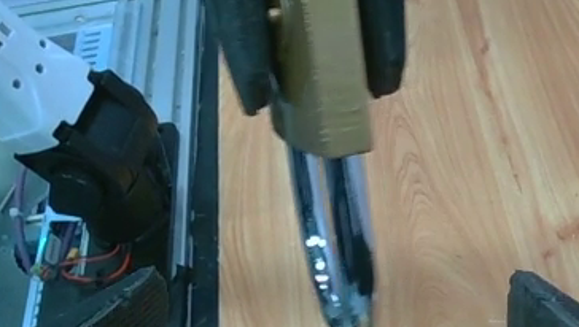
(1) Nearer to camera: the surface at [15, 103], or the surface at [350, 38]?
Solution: surface at [350, 38]
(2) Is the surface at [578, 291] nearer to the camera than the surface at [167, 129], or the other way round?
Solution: surface at [578, 291]
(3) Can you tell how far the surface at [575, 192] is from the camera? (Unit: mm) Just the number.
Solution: 528
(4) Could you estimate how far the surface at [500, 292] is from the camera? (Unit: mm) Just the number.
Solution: 492
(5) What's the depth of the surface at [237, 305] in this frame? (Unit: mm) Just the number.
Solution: 531
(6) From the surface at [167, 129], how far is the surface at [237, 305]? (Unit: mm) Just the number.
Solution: 197
